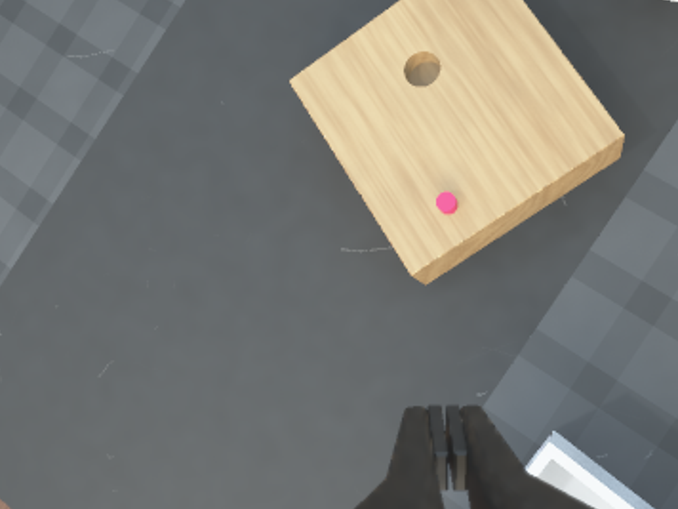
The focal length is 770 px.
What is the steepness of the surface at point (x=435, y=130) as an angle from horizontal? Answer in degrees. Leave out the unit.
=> 0
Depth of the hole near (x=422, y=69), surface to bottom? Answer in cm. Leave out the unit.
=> 1.3
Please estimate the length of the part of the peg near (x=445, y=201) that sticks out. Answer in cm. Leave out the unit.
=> 0.8
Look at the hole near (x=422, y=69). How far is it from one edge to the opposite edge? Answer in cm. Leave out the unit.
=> 1.8
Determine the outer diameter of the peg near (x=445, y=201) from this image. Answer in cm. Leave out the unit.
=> 0.9
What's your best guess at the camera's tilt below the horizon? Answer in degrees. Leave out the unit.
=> 71
